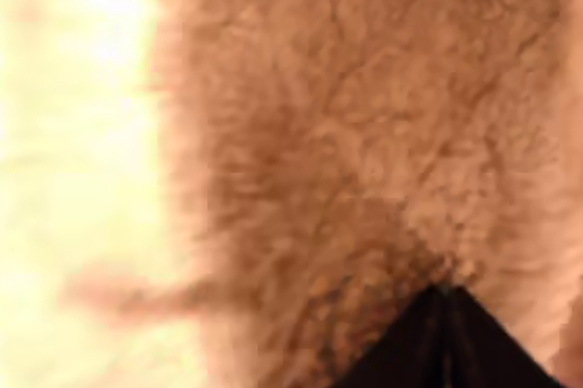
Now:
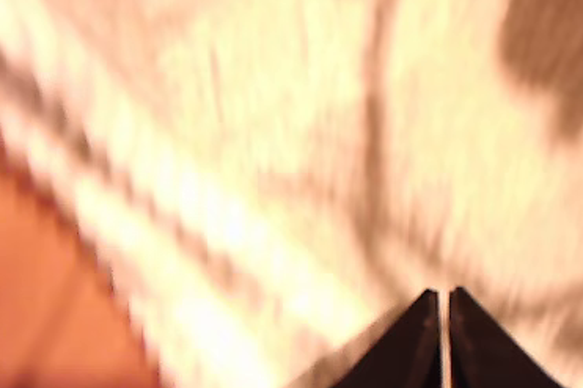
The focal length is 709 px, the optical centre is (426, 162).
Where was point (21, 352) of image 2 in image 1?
out of view
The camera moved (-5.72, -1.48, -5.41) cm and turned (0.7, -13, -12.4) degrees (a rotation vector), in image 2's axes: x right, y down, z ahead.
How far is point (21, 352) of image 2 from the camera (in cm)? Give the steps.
Same point in image 1: out of view, so can't triangulate
Estimated depth: about 14.5 cm
